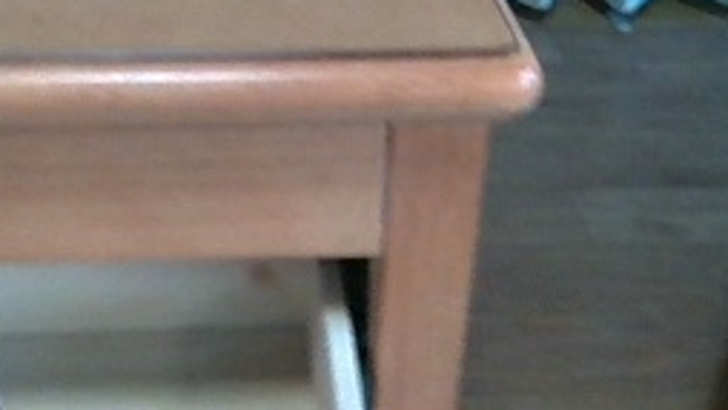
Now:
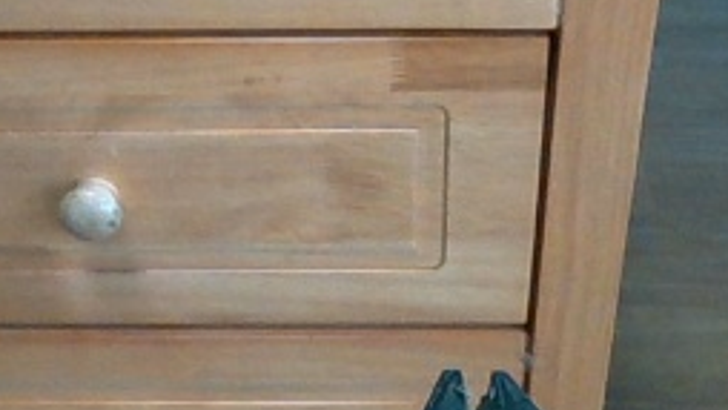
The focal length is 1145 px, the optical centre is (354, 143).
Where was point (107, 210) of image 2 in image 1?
out of view
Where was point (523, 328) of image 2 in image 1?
out of view
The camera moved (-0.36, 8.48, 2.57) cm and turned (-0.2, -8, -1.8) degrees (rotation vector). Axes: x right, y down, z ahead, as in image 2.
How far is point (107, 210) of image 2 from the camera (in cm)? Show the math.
In image 1: out of view, so can't triangulate
Depth ~ 46.1 cm
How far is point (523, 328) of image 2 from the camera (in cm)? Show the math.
In image 1: out of view, so can't triangulate
Depth ~ 50.7 cm
